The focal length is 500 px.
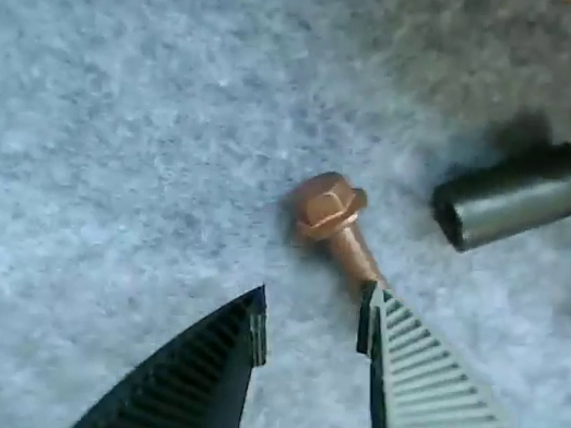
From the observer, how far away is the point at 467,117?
12.3 cm

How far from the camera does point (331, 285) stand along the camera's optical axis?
13.5cm

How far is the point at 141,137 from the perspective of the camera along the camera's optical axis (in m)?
0.117

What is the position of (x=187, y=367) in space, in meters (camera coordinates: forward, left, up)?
(0.097, 0.019, -0.030)

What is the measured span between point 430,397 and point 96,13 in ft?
0.335

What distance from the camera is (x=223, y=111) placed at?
4.62 inches

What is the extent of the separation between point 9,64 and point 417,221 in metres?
0.104

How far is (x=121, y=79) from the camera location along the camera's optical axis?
11.3 cm

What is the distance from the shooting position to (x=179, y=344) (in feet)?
0.339

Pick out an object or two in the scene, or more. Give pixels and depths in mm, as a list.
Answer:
- black sleeve [518,195]: 123 mm
- copper bolt [331,215]: 124 mm

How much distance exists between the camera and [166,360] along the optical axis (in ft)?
0.321

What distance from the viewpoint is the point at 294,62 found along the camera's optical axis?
0.378 ft

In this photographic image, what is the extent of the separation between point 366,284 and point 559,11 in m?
0.081

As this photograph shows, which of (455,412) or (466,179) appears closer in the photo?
(455,412)

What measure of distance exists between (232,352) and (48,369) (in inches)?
2.53

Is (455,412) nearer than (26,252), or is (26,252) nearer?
(455,412)

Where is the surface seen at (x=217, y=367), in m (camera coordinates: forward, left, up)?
(0.098, 0.013, -0.031)
